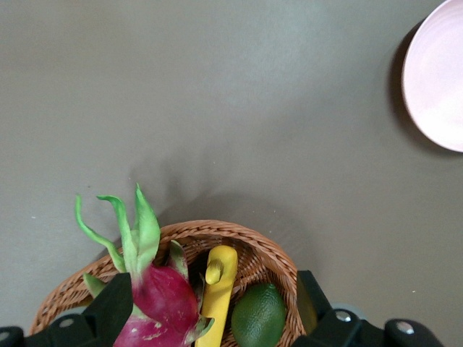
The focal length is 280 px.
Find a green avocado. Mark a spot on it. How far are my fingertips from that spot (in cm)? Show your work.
Where the fingertips would meet: pixel (214, 276), depth ≈ 16.4 cm
Green avocado: pixel (258, 315), depth ≈ 32.6 cm
Ahead = object depth - fingertip depth = 32.6 - 16.4 = 16.2 cm
Right of the fingertips ≈ 4.1 cm
Down from the fingertips ≈ 10.5 cm
Total distance = √(ahead² + right² + down²) = √(16.2² + 4.1² + 10.5²) = 19.7 cm
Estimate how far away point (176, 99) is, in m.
0.354
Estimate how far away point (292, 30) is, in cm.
35.0
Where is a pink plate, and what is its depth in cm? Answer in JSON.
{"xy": [442, 79], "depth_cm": 36.4}
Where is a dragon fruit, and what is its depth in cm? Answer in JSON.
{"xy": [163, 296], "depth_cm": 27.9}
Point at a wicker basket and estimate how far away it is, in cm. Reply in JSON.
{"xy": [216, 230], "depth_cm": 31.5}
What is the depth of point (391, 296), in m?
0.410
